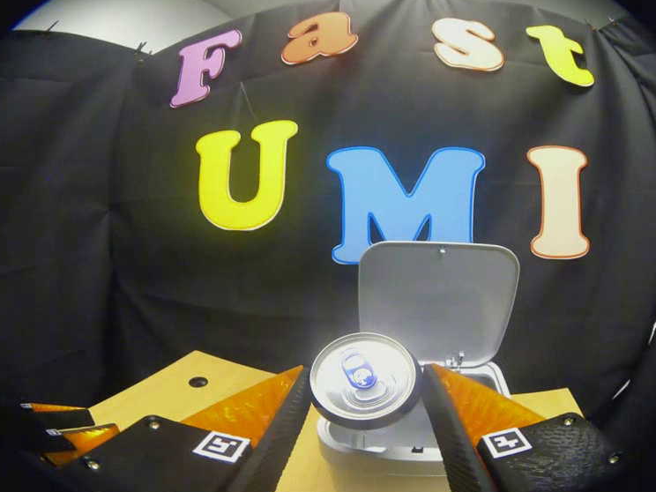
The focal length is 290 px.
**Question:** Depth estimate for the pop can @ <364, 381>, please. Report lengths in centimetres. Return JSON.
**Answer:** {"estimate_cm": 11.7}

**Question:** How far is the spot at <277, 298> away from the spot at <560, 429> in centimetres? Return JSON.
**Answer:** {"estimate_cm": 67.7}

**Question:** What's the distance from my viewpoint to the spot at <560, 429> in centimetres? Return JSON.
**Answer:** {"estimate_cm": 4.7}

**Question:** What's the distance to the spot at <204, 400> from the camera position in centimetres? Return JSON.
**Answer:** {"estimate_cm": 53.8}

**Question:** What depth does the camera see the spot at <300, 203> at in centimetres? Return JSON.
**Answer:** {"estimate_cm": 64.5}

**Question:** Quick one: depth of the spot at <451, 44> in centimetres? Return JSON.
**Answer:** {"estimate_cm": 50.9}

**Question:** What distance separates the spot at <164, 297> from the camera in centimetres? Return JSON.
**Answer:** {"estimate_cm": 74.8}

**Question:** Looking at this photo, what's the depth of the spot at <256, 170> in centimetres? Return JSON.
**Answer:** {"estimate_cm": 65.4}

